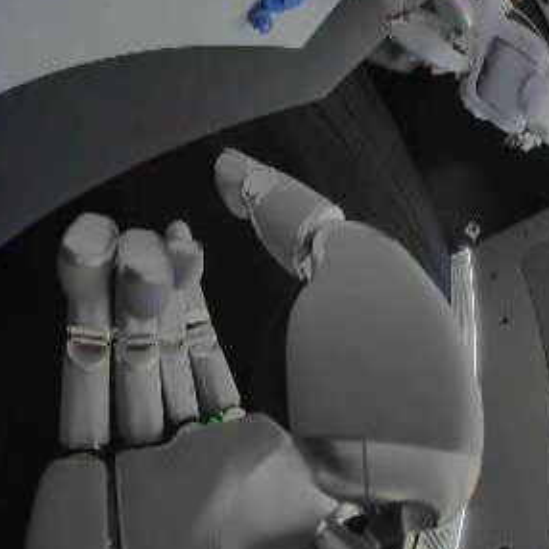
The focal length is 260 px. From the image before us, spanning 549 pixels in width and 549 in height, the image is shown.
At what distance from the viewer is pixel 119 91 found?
0.182 meters

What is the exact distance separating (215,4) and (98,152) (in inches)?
6.82

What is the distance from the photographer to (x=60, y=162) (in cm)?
18.6

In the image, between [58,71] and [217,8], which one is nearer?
[58,71]

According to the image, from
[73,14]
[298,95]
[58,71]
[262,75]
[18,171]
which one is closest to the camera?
[73,14]

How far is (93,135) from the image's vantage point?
19.8 cm

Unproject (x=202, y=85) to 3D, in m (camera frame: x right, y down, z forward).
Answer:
(-0.084, -0.186, 0.274)

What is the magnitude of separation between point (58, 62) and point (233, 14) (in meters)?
0.158

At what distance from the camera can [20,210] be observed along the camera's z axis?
17.6cm

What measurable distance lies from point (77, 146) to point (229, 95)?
231 millimetres

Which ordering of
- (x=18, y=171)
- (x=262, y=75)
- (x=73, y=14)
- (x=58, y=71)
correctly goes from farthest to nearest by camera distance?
(x=262, y=75) → (x=18, y=171) → (x=58, y=71) → (x=73, y=14)

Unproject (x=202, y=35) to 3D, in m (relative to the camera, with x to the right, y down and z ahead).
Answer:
(-0.062, -0.176, 0.191)

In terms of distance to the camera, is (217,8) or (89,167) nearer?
(217,8)

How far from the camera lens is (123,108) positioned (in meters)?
0.206

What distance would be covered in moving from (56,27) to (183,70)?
15.3 centimetres

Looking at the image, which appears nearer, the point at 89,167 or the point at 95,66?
the point at 95,66

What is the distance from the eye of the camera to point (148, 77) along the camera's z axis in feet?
0.649

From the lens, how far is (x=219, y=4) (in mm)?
171

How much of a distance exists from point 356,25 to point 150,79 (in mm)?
415

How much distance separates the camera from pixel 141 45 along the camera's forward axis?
0.496 feet

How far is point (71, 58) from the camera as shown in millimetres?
112

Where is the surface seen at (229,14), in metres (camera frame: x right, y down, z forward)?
(-0.037, -0.192, 0.188)

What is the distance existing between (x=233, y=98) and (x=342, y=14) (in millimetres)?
216
